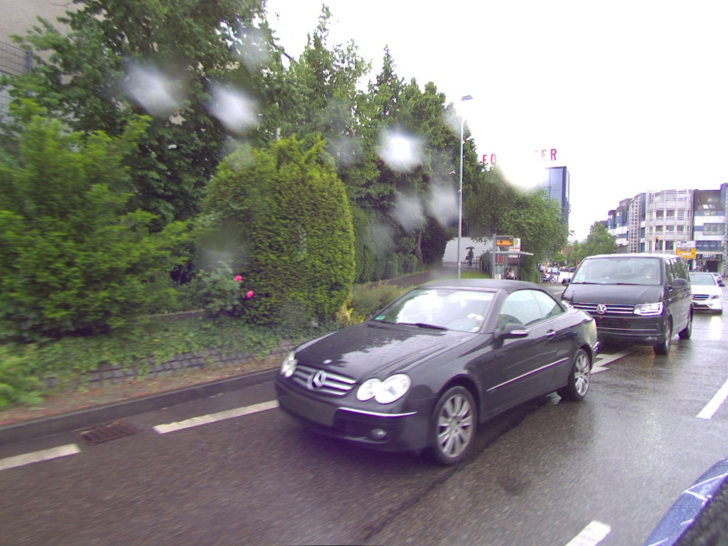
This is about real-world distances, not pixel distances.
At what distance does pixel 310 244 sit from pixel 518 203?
113 feet

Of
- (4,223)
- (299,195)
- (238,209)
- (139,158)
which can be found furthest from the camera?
(139,158)

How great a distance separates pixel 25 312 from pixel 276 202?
373 cm

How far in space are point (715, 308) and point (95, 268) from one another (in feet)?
68.9

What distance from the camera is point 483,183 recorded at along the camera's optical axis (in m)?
36.9

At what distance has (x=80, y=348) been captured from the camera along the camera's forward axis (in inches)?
209

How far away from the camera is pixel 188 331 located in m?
6.57

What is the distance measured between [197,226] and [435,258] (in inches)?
1388

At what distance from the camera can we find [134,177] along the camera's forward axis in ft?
37.7

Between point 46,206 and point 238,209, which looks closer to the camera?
point 46,206

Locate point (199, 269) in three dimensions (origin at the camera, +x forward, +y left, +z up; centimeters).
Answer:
(783, 292, 7)

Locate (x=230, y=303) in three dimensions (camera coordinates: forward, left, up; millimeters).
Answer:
(6661, 2005, -432)

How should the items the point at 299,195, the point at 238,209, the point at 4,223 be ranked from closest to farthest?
1. the point at 4,223
2. the point at 238,209
3. the point at 299,195

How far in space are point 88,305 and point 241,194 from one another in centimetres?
303

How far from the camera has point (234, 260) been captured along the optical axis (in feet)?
23.7

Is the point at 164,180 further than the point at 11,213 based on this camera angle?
Yes

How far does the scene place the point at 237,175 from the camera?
726 centimetres

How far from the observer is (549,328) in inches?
193

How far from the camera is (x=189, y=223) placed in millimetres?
7107

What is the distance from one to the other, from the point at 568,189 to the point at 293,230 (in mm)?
46476

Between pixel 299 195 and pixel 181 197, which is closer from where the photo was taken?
pixel 299 195

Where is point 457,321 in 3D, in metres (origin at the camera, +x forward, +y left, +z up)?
(4.74, -0.96, -0.48)

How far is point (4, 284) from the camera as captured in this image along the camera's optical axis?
16.0 feet
